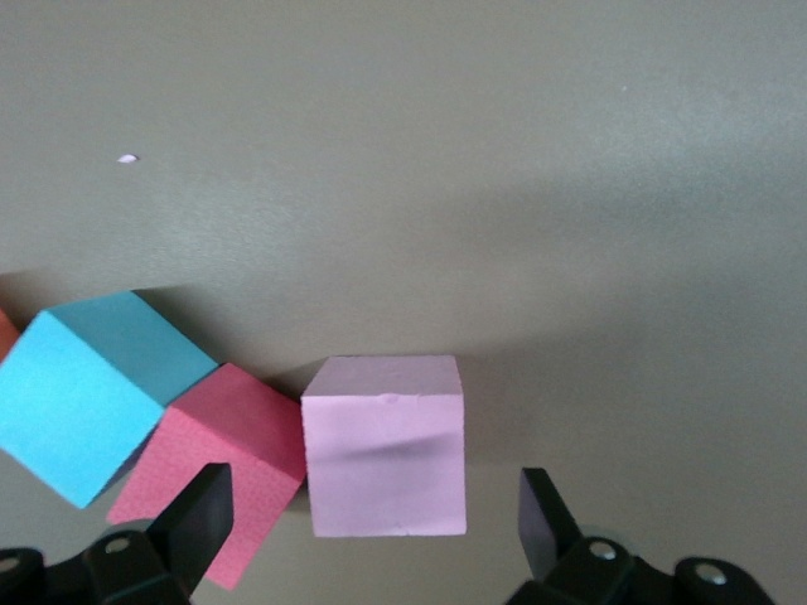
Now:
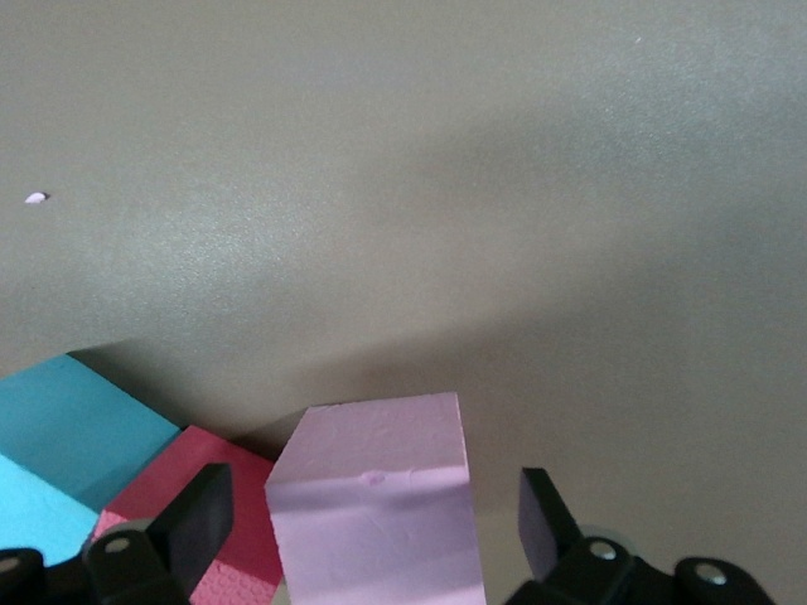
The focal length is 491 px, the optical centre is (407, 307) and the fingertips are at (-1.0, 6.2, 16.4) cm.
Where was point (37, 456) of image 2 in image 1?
[116, 360]
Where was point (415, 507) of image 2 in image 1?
[419, 421]
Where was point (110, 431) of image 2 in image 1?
[167, 354]
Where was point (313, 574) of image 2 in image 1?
[331, 474]
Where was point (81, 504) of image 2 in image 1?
[151, 400]
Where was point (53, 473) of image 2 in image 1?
[130, 373]
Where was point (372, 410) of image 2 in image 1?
[384, 361]
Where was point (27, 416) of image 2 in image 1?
[108, 330]
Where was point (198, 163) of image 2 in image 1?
[265, 145]
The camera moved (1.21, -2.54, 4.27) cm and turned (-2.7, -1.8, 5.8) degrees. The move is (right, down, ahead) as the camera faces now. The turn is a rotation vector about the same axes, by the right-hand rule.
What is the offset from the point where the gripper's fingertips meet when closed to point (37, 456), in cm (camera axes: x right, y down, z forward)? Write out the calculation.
In image 1: (116, 360)
Lens distortion: small
Corrected for the turn = (116, 360) rotated by (2.7, 1.8, -5.8) degrees = (143, 364)
Shift in x = 143 - 37 = 106 px
Pixels from centre = 143 - 407 = -264 px
Depth = (focal length · move right - pixels from centre · move ahead) / shift = (491 · 1.21 - (-264) · 4.27) / 106 = (594.11 - (-1127.28)) / 106 = 1721.39 / 106 = 16.2 cm
Right of the camera ≈ -12.4 cm
Down from the camera ≈ 5.0 cm
Offset = (right, down, depth) - fingertips = (-12.4, 5.0, 16.2) - (-1.0, 6.2, 16.4) = (-11.4, -1.2, -0.2) cm
Between the fingers? no
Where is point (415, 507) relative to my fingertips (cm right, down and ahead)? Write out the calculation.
In image 1: (419, 421)
Lens distortion: small
Corrected for the turn = (419, 421) rotated by (2.7, 1.8, -5.8) degrees = (444, 395)
Shift in y = 395 - 507 = -112 px
Pixels from centre = 395 - 307 = 88 px
Depth = (focal length · move down - pixels from centre · move ahead) / shift = (491 · (-2.54) - 88 · 4.27) / (-112) = (-1247.14 - 375.76) / (-112) = -1622.9 / (-112) = 14.5 cm
Right of the camera = (x - centre x) · depth / focal length = (415 - 407) · 14.5 / 491 = 0.2 cm
Down from the camera = (y - centre y) · depth / focal length = (507 - 307) · 14.5 / 491 = 5.9 cm
Offset = (right, down, depth) - fingertips = (0.2, 5.9, 14.5) - (-1.0, 6.2, 16.4) = (1.2, -0.3, -1.9) cm
Between the fingers? yes
